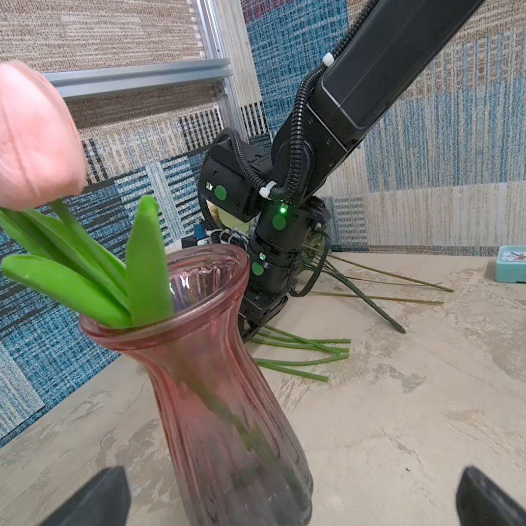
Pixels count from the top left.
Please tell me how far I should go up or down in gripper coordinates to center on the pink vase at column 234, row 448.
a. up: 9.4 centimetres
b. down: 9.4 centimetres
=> b
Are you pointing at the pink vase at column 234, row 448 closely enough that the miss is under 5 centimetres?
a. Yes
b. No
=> b
